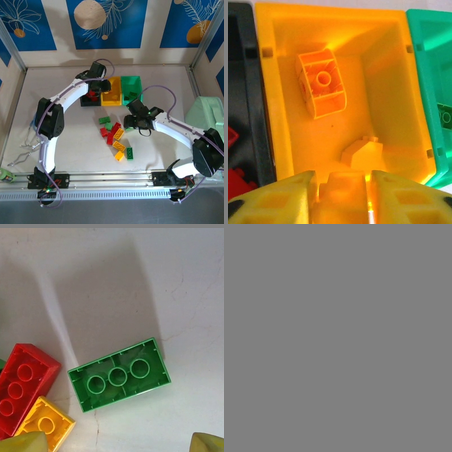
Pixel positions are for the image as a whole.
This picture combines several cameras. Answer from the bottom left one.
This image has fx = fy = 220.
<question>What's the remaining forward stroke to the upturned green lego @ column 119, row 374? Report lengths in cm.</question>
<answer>~6.3 centimeters</answer>
